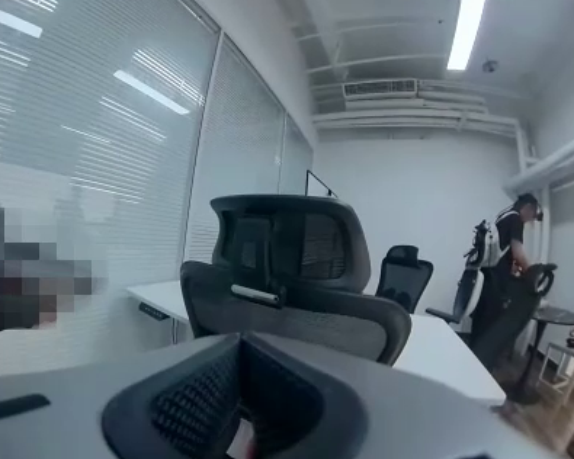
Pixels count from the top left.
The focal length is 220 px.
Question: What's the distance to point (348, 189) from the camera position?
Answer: 3.14 m

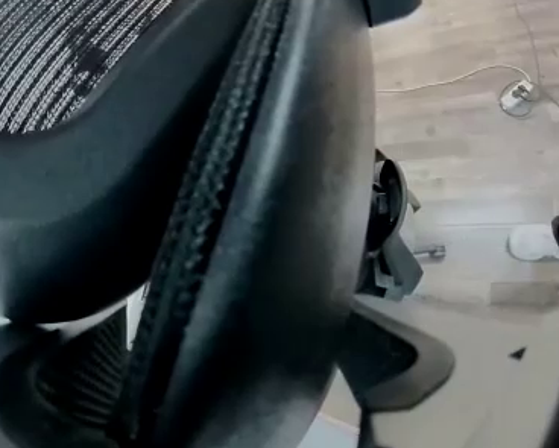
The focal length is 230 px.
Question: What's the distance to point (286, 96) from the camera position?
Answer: 0.08 m

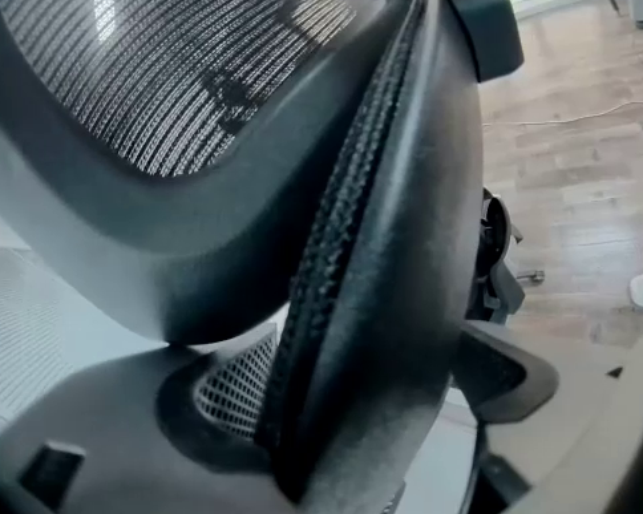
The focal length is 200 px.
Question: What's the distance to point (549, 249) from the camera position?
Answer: 0.50 m

